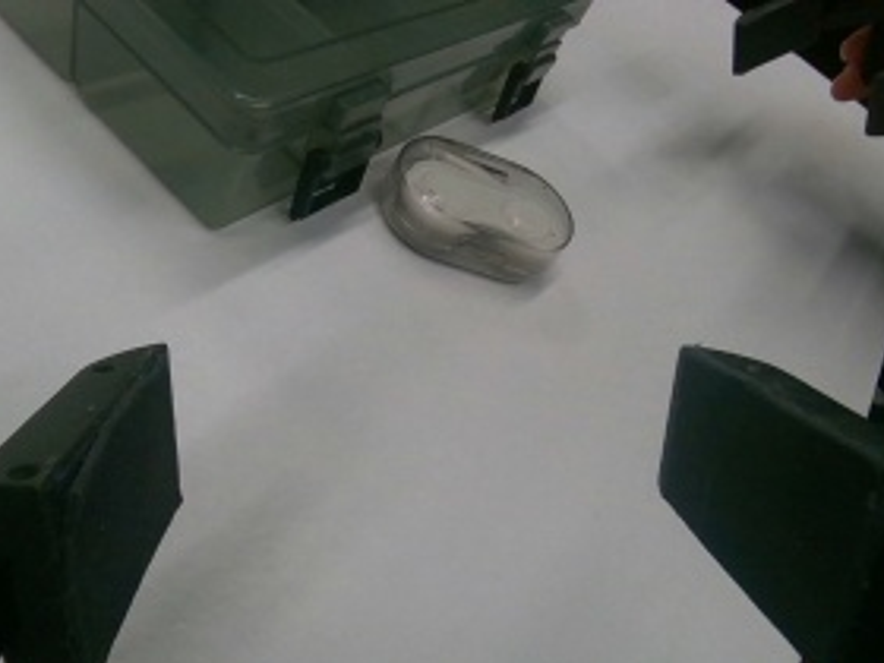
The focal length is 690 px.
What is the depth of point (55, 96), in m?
0.198
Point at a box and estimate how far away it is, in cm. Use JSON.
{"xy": [266, 80], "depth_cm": 16.6}
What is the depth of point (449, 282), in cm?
22.0
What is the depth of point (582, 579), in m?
0.179
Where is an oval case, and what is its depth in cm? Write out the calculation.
Position in the image: (481, 203)
Endpoints: (384, 177), (564, 246)
Apparent span = √((564 - 384)² + (246 - 177)²) = 193 px
True span ≈ 6.3 cm
Distance = focal length · true span / apparent span = 690 · 6.3 / 193 = 22.5 cm
